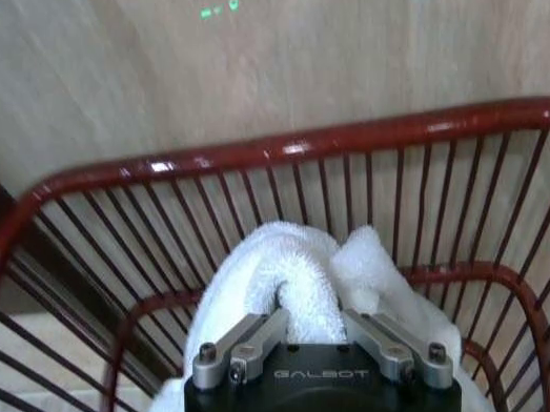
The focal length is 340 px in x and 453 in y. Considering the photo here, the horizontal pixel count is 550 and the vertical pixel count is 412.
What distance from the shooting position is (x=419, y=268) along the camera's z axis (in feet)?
0.988

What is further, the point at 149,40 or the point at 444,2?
the point at 149,40

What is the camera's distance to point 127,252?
309 mm

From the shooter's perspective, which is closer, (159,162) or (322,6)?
(322,6)

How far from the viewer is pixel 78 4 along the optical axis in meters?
0.182

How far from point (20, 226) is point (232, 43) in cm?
18.8

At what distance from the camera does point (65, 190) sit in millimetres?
257

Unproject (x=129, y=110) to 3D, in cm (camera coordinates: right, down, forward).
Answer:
(-9.1, -4.5, 22.0)

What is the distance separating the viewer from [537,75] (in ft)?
0.606

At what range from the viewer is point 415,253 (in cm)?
29.0

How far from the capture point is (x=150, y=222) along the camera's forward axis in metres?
0.282

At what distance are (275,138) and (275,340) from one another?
10.9 centimetres

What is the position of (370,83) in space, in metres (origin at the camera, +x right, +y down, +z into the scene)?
(0.057, -0.054, 0.196)

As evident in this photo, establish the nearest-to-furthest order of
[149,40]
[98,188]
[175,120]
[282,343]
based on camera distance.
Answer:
[282,343], [149,40], [175,120], [98,188]

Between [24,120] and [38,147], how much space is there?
0.060 feet

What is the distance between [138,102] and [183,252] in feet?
0.379

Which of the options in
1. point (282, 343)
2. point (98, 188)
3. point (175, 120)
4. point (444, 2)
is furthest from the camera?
point (98, 188)

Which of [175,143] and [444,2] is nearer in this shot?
[444,2]

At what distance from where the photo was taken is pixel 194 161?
0.770 feet

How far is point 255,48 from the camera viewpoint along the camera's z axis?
0.622 feet

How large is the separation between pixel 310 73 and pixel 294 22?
25 mm

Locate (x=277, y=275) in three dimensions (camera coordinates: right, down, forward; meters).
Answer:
(0.002, 0.025, 0.167)

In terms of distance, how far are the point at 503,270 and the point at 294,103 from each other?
0.217 metres
